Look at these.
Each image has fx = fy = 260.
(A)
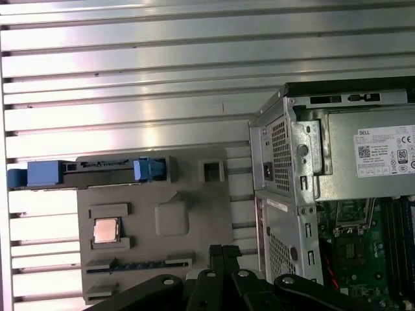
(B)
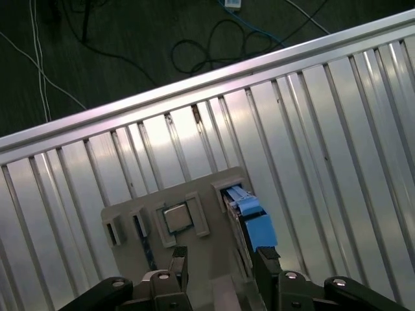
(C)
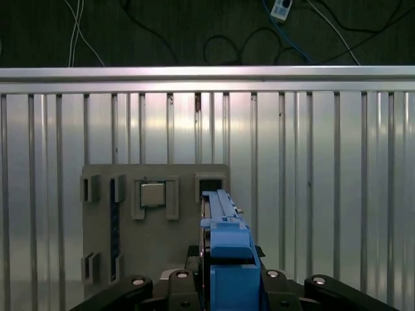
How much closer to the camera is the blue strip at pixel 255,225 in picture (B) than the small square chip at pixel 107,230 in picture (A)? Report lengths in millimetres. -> 148 mm
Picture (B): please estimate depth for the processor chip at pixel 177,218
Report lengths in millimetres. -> around 347 mm
